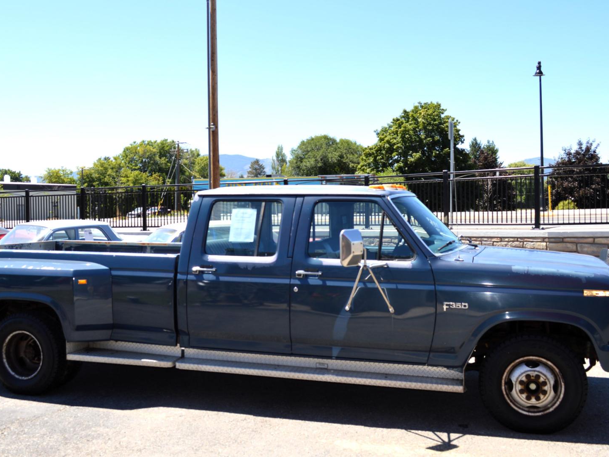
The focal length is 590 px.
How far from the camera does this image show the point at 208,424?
16.5ft

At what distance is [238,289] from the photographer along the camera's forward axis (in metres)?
5.22

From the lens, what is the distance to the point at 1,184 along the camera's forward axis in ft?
223

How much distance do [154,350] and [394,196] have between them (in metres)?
2.64

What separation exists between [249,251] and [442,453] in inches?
90.5

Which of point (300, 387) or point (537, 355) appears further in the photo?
point (300, 387)

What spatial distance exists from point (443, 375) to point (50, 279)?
144 inches

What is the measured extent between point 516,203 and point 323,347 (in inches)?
371

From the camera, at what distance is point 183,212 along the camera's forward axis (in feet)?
56.1

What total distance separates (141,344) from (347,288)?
6.78ft

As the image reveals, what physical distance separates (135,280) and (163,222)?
12684mm

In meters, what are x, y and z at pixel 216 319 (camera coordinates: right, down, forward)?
(-0.78, 0.81, 5.28)

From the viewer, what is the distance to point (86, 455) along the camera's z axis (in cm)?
438

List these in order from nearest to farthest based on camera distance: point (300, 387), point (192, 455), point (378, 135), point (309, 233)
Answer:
point (192, 455) → point (309, 233) → point (300, 387) → point (378, 135)

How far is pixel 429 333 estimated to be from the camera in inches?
190

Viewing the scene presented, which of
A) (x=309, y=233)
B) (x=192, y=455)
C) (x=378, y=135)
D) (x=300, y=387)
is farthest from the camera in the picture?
(x=378, y=135)

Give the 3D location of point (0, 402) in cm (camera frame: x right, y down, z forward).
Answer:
(-290, 166, 560)

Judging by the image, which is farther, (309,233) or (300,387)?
(300,387)

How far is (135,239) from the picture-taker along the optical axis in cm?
1529

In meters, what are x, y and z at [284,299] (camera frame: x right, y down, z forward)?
(-0.17, 0.61, 5.11)

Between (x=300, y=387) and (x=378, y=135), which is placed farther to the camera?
(x=378, y=135)

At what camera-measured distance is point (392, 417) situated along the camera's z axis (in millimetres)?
5227

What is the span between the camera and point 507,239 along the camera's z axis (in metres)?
12.5
